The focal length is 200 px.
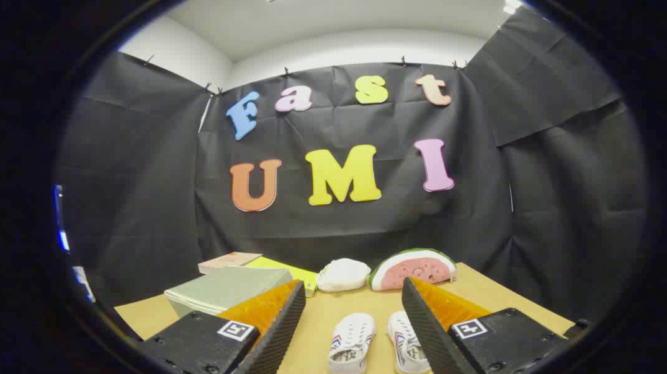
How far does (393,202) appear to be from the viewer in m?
0.87

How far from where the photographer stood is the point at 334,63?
42.88 inches

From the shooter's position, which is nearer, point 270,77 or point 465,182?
point 465,182

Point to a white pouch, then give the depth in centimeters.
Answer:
(342,275), 57.7 centimeters

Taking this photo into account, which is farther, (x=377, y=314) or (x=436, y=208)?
(x=436, y=208)

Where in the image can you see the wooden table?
(510,298)

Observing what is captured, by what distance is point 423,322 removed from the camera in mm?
78

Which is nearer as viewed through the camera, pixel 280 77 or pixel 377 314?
pixel 377 314

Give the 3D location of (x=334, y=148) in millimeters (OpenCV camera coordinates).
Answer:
(1, -217, 977)

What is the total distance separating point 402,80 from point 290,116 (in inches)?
27.80

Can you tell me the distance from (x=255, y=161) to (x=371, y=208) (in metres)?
0.68

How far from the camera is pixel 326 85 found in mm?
1063

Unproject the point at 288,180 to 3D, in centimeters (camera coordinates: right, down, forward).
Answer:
(-22.7, -3.9, 98.3)

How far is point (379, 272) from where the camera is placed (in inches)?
21.98

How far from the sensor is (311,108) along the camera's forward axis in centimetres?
104.7

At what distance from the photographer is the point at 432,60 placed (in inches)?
37.53

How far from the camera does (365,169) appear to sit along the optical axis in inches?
36.67

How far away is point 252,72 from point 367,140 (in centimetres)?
118.9

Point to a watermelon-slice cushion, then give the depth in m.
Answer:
[414,268], 0.525 m

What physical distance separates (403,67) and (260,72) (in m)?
1.03

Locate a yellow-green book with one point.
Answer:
(296, 272)
